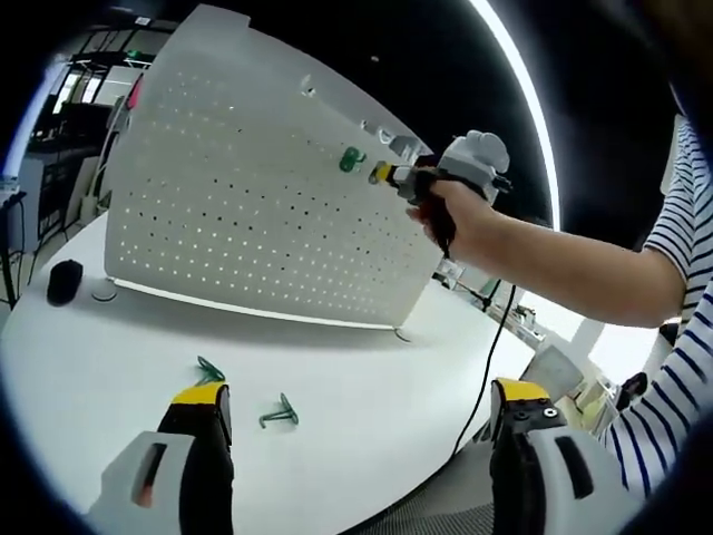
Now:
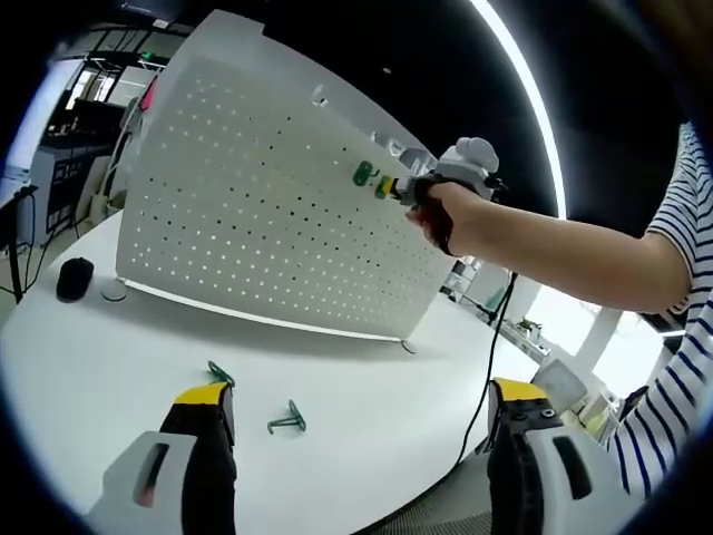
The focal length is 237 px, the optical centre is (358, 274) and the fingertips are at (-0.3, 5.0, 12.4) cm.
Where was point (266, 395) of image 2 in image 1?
[258, 388]
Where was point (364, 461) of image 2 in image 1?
[360, 454]
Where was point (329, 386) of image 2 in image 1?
[321, 377]
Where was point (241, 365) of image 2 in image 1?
[232, 359]
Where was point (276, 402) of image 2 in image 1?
[268, 396]
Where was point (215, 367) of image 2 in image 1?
[204, 361]
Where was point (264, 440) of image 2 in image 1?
[257, 435]
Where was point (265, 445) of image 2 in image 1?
[258, 440]
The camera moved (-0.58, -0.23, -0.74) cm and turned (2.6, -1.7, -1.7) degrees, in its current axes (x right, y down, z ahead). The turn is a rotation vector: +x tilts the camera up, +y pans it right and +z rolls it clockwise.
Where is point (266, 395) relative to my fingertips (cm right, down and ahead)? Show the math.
Match in image 1: (258, 388)
Lens distortion: too large to triangulate
Depth: about 26.2 cm
Right of the camera: about -11.9 cm
Down from the camera: about 15.6 cm
From the fingertips = (right, down, depth) - fingertips = (-11.9, 15.6, 26.2) - (-0.3, 5.0, 12.4) = (-11.6, 10.6, 13.8) cm
Between the fingers? no
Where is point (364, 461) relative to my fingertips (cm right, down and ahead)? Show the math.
Match in image 1: (360, 454)
Lens distortion: too large to triangulate
Depth: about 22.7 cm
Right of the camera: about 0.8 cm
Down from the camera: about 23.4 cm
From the fingertips = (right, down, depth) - fingertips = (0.8, 23.4, 22.7) - (-0.3, 5.0, 12.4) = (1.1, 18.4, 10.3) cm
Between the fingers? no
